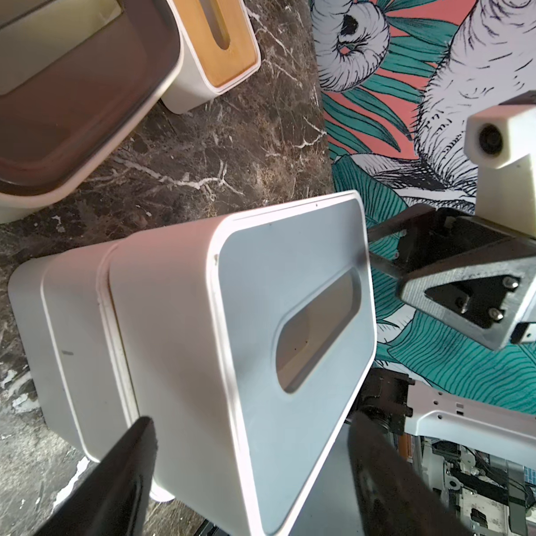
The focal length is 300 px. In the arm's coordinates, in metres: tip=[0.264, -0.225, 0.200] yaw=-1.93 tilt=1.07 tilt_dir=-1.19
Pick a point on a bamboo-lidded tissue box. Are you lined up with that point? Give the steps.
Bamboo-lidded tissue box: at (222, 58)
Spot straight below the gripper: (213, 420)
Gap right in the picture ≈ 0.116 m
Gap up in the picture ≈ 0.270 m
Picture right, in the arm's axes = (cos(yaw), sin(yaw)) = (cos(-1.93), sin(-1.93)) = (-0.352, -0.936)
Picture up, in the arm's axes = (-sin(yaw), cos(yaw)) = (0.936, -0.352)
Move = gap right * picture right + gap up * picture up = 0.116 * (-0.352, -0.936) + 0.270 * (0.936, -0.352) = (0.212, -0.204) m
New position = tip + move = (0.264, -0.225) + (0.212, -0.204) = (0.476, -0.429) m
Length of the move = sqrt(0.212^2 + (-0.204)^2) = 0.294 m
Lined up (within 0.02 m)? 0.294 >= 0.02, so no
